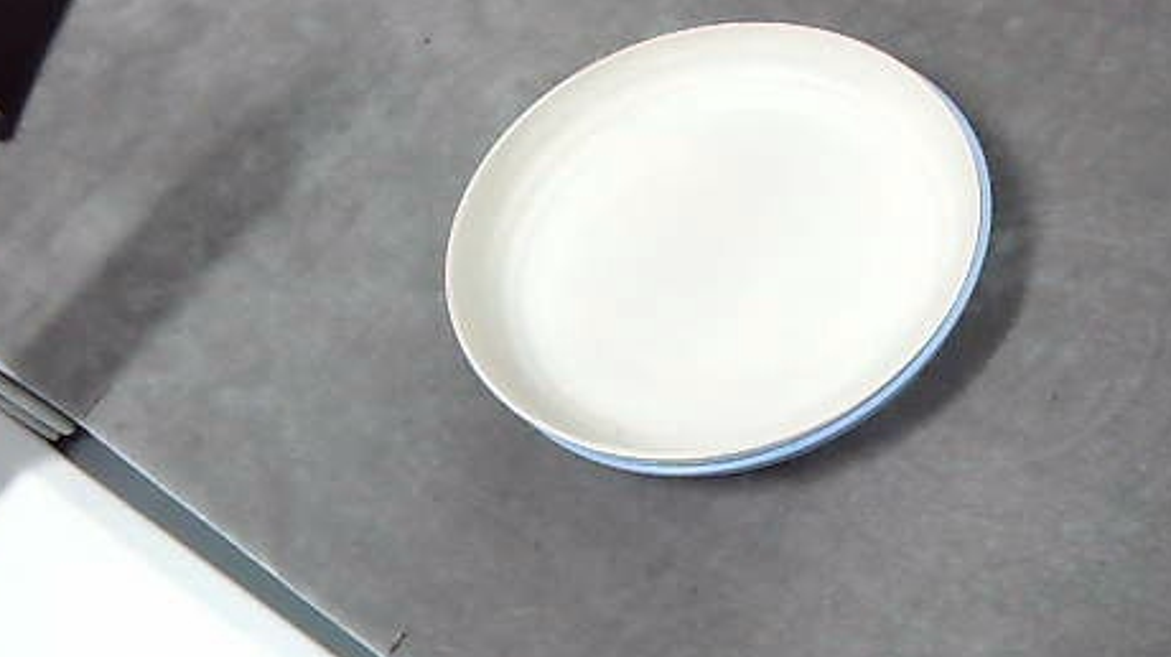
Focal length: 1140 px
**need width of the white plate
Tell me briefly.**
The true width of the white plate is 20.0 cm.

